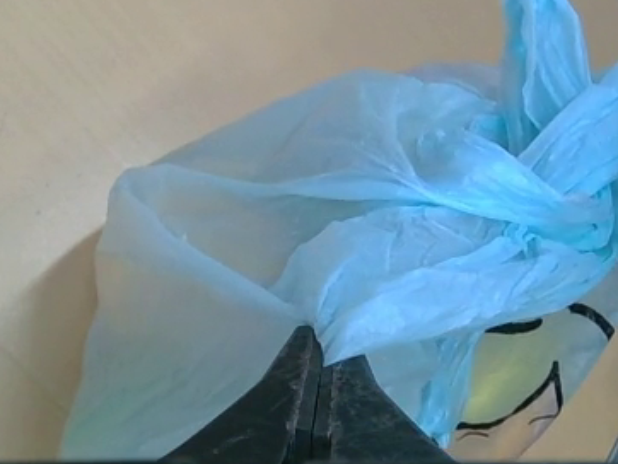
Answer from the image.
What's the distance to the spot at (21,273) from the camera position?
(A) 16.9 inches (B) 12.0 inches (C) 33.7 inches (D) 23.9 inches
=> B
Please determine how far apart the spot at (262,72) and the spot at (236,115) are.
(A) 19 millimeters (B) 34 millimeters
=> B
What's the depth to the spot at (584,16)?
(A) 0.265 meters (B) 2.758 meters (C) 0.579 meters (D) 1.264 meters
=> C
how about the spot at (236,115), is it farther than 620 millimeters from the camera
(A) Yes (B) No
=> B
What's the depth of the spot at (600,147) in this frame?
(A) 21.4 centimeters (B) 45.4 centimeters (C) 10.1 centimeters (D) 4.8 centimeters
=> A
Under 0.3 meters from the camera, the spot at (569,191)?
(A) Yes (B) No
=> A
